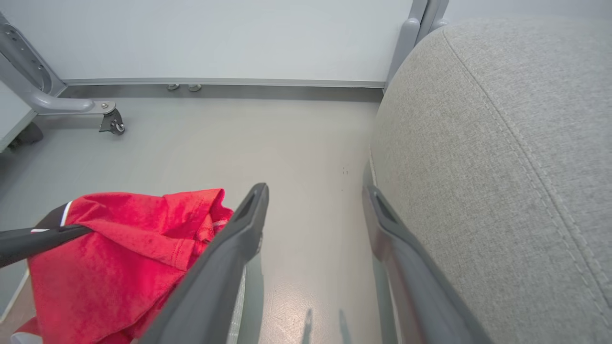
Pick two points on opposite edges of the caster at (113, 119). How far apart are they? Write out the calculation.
True span ~ 6.3 cm
Endpoints: (111, 132), (115, 108)
Span in the image = sqrt((115 - 111)**2 + (132 - 108)**2) = 24 px
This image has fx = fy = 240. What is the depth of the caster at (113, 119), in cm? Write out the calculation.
Depth = focal length * true span / span in the image = 240 * 6.3 / 24 = 63.0 cm
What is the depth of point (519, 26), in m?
0.235
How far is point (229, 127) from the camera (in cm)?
63.6
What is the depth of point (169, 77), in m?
0.635
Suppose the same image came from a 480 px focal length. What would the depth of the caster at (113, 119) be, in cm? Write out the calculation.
Depth = focal length * true span / span in the image = 480 * 6.3 / 24 = 126.0 cm
